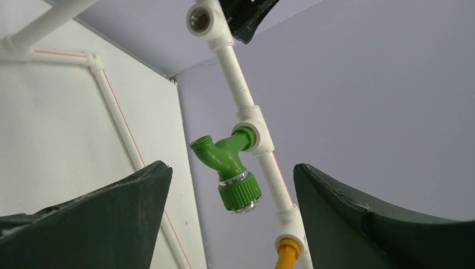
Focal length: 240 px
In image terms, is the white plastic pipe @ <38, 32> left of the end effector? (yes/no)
yes
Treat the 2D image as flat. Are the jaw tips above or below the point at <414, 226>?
In the 2D image, the jaw tips are above the point at <414, 226>.
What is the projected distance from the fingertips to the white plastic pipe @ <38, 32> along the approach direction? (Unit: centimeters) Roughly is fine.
Estimated 29 cm.
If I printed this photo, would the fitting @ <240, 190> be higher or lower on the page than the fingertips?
In the photo, the fitting @ <240, 190> appears lower than the fingertips.
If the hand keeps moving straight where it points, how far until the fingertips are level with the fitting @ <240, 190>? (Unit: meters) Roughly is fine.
0.02 m or so.
